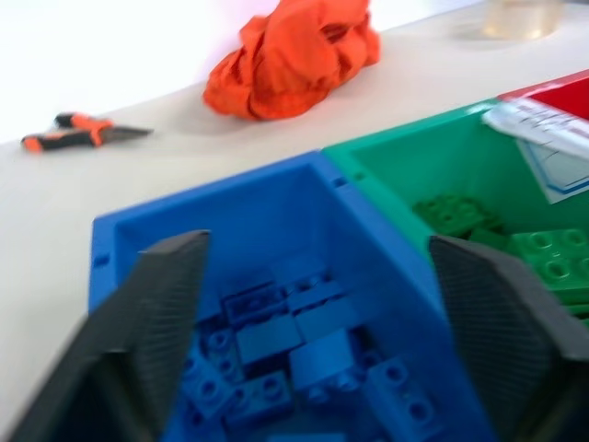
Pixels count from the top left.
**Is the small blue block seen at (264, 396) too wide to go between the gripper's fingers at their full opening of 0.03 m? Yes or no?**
no

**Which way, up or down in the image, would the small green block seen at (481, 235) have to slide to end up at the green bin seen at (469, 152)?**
up

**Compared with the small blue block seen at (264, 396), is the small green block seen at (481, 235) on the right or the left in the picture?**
right

